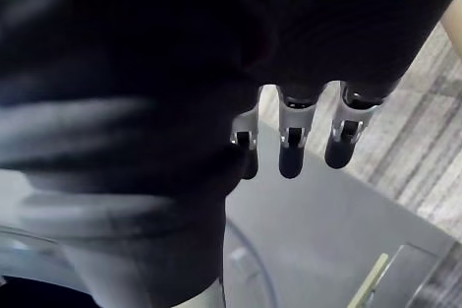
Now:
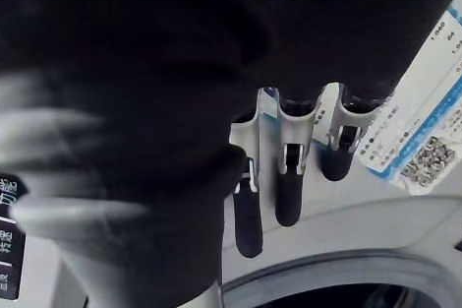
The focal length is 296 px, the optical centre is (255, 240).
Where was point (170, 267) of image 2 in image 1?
on the gripper
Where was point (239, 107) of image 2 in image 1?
on the gripper
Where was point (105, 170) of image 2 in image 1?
on the gripper
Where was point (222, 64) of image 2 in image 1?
on the gripper
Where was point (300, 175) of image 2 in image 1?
moved
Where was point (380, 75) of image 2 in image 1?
on the gripper
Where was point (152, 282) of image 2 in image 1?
on the gripper
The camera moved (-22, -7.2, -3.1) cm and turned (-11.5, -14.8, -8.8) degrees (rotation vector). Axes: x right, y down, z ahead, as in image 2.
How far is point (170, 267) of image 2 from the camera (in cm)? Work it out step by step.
Match in image 1: it moves with the camera, so can't triangulate
Depth by eye ≈ 6.6 cm
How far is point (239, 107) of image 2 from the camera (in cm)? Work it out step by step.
Match in image 1: it moves with the camera, so can't triangulate
Depth by eye ≈ 5.6 cm
